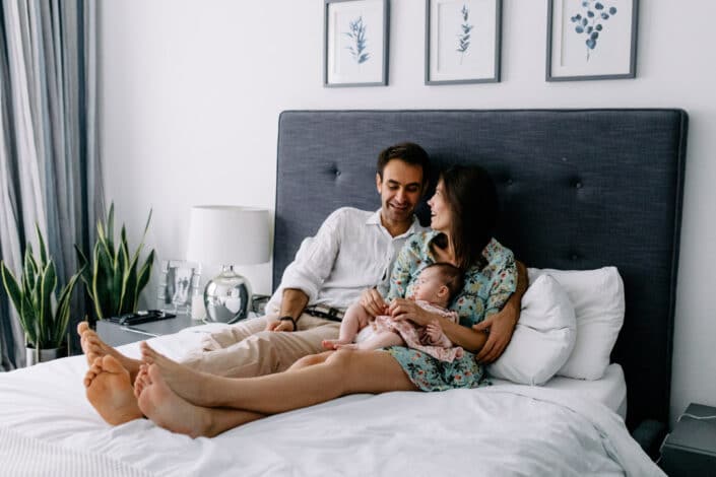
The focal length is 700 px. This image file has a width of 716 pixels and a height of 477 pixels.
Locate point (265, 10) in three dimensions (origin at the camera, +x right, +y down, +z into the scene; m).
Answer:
(-0.42, -1.03, 3.16)

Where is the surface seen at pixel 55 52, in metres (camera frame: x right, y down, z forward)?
(-1.52, -0.94, 3.51)

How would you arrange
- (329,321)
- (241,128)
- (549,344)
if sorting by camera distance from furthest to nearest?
(241,128), (329,321), (549,344)

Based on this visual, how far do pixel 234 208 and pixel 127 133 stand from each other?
94cm

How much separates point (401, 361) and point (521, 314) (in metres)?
0.48

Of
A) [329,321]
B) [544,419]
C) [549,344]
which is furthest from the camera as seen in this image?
[329,321]

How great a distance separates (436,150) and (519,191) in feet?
1.17

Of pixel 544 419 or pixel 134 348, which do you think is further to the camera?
pixel 134 348

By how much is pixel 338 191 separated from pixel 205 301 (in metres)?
0.78

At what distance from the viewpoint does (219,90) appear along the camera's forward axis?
336 centimetres

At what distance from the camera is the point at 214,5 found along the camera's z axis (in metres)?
3.33

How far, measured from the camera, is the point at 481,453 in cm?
150

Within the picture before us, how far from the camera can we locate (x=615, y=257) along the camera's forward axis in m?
2.32

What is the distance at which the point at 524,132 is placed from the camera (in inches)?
95.4

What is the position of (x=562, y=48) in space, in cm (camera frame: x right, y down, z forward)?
(71, -66, 243)

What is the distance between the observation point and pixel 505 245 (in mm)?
2504

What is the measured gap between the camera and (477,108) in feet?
8.57

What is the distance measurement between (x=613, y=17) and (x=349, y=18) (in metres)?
1.07

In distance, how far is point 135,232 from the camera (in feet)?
12.3

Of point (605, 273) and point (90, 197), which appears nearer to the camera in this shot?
point (605, 273)

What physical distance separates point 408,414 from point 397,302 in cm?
42

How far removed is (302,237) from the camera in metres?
2.97
